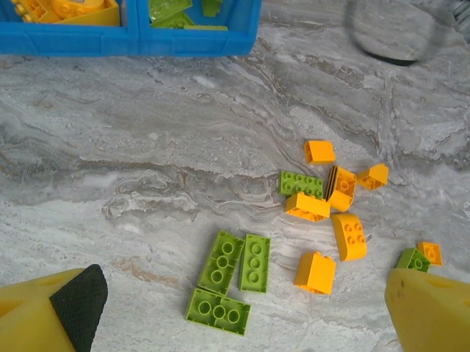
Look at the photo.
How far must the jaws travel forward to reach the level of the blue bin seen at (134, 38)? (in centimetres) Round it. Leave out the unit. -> 30
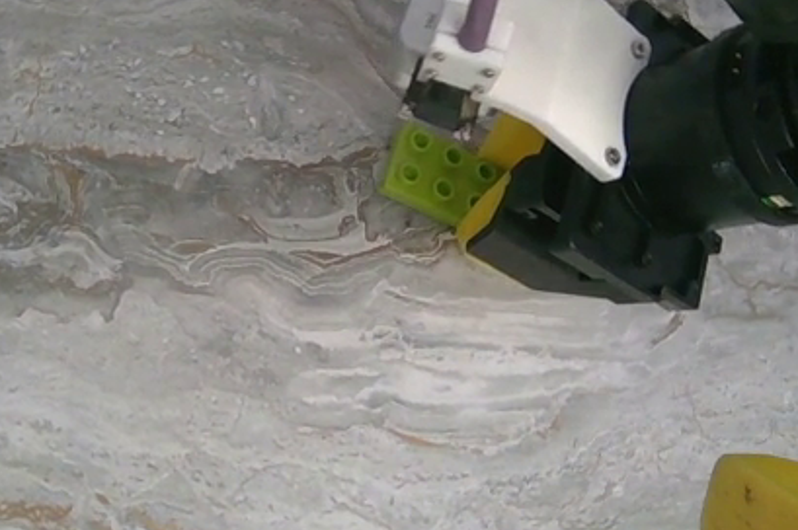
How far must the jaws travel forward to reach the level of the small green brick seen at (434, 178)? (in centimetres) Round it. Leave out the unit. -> 23
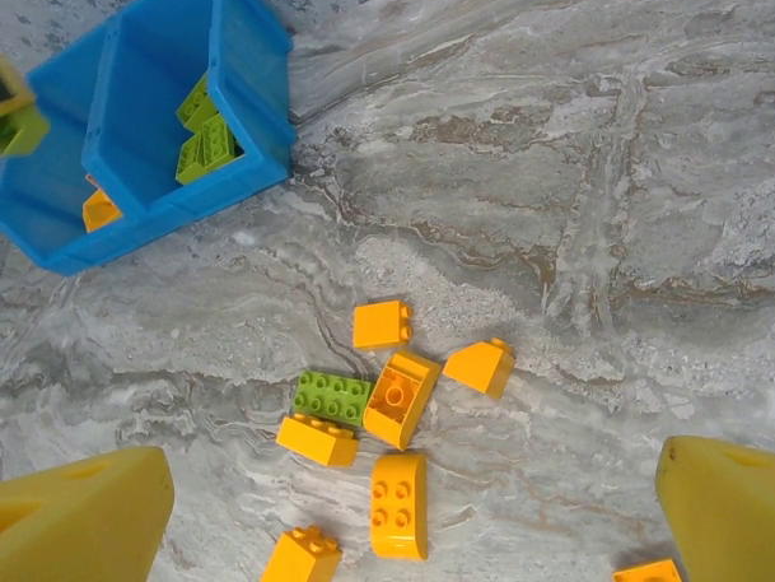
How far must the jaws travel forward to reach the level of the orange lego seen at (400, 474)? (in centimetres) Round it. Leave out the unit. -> 16
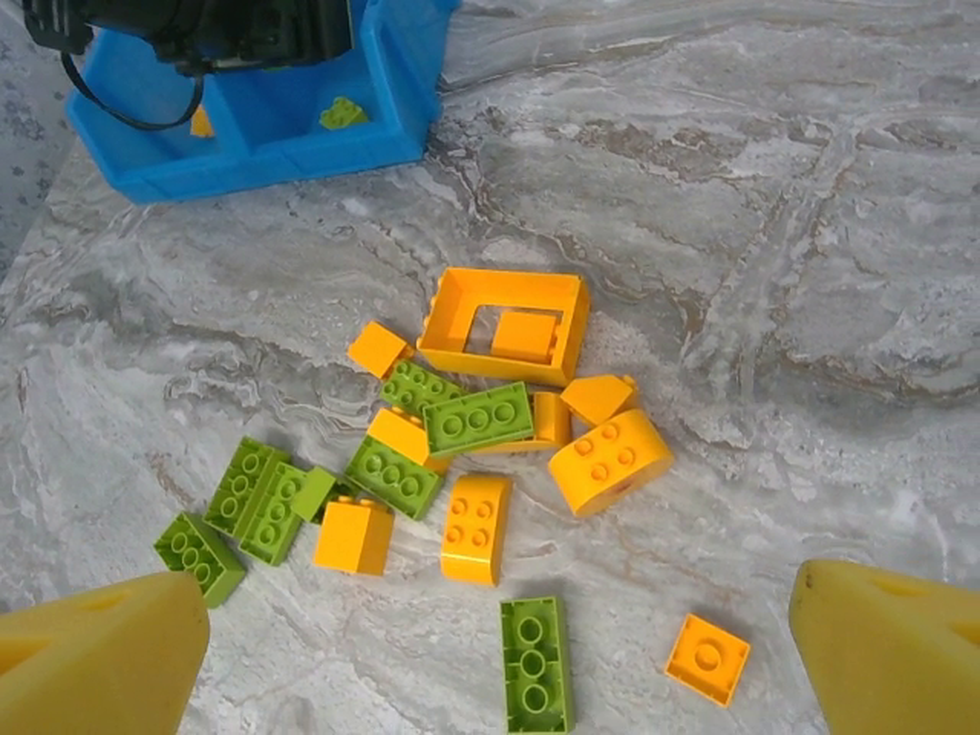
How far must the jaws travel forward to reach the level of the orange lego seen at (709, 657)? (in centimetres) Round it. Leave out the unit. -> 13
